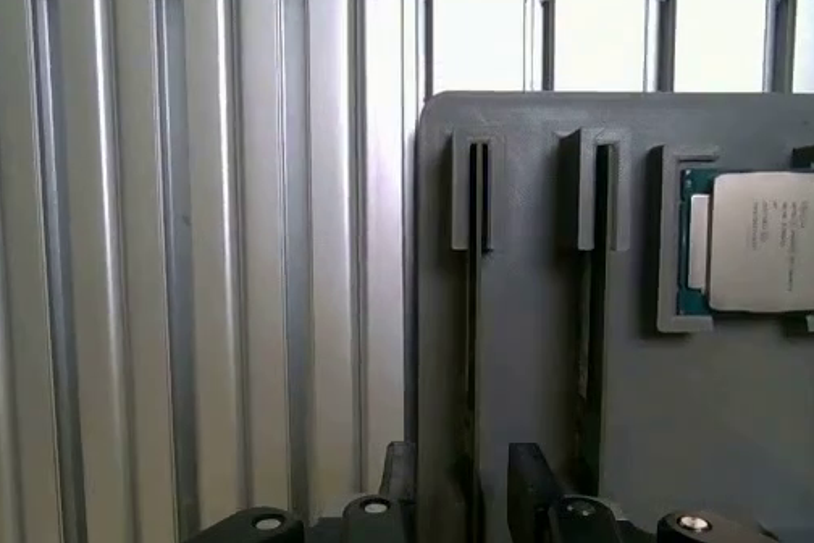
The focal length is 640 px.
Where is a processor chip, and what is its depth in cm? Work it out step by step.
Position in the image: (769, 264)
Opposite edges: (769, 311), (773, 172)
Size in the image = √((773 − 769)² + (311 − 172)²) = 139 px
Physical size ≈ 4.2 cm
Depth = focal length × physical size / size in the image = 640 × 4.2 / 139 = 19.3 cm
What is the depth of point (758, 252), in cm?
19.2
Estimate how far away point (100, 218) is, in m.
0.213
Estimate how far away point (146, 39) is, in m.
0.209
